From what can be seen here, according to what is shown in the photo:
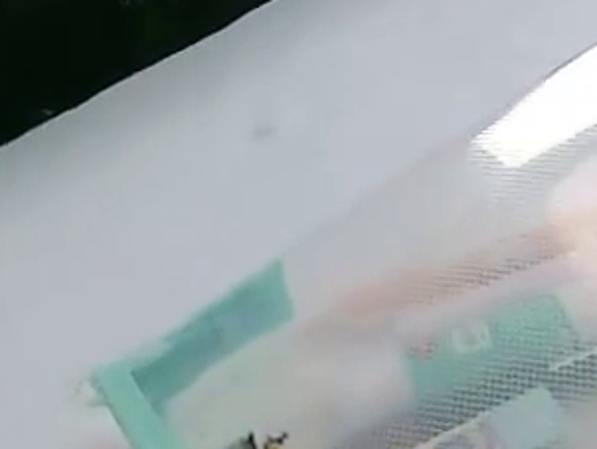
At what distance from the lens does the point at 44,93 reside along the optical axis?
1.989ft

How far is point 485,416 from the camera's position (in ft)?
0.84

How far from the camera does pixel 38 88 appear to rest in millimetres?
601

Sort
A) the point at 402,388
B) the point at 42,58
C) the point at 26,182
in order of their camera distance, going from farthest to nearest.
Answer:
1. the point at 42,58
2. the point at 26,182
3. the point at 402,388

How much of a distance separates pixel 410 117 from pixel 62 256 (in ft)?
0.54

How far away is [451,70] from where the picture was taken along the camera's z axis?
0.41 meters

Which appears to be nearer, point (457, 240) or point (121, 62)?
point (457, 240)

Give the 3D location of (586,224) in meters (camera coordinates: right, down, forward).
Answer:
(0.098, 0.000, 0.305)

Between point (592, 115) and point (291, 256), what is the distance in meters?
0.13

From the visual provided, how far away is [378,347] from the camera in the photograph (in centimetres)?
29.2

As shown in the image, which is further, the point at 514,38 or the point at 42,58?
the point at 42,58

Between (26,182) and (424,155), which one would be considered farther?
(26,182)

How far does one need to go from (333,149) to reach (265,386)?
13.0 cm

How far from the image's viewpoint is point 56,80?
601mm

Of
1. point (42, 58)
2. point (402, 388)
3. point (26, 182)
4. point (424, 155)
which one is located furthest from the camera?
point (42, 58)

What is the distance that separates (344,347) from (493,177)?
0.307 feet

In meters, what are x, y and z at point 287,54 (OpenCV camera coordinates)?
(-0.005, -0.086, 0.470)

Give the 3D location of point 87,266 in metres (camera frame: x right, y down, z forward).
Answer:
(-0.090, 0.018, 0.385)

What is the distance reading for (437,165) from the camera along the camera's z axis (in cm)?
35.8

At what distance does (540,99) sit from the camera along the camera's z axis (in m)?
0.36

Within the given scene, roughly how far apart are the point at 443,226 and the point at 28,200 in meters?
0.22

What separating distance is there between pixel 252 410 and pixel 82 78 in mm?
375

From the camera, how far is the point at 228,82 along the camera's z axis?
1.538ft
